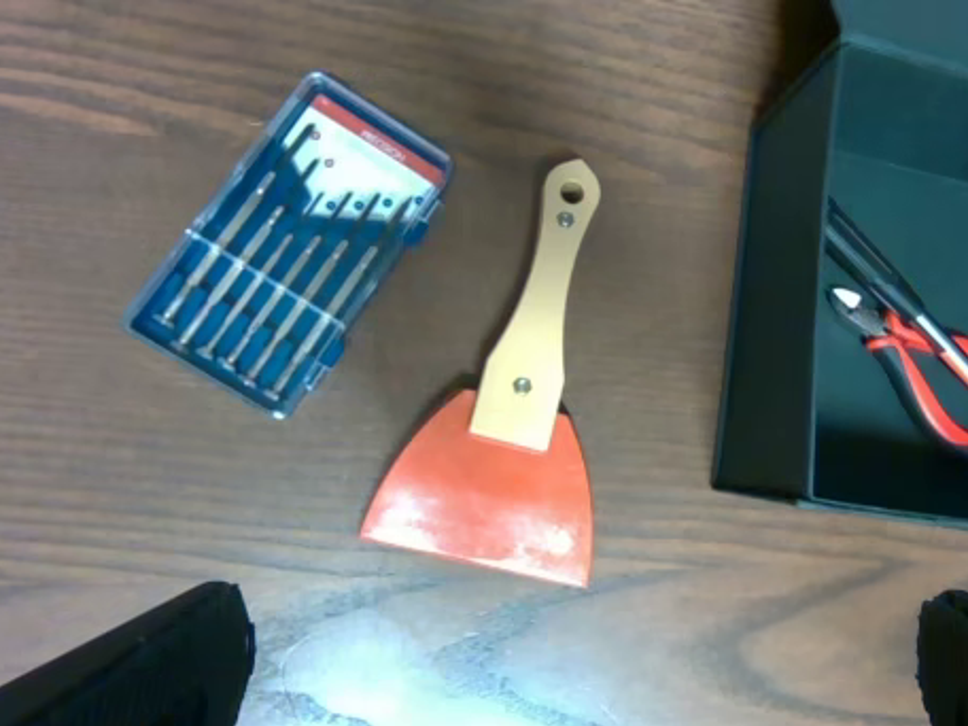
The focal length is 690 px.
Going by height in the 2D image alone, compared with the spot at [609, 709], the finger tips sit higher.
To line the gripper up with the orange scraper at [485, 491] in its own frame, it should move 4.1cm left and 9.3cm down.
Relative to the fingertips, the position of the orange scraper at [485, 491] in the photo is higher.
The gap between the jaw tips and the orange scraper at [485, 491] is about 19.4cm.
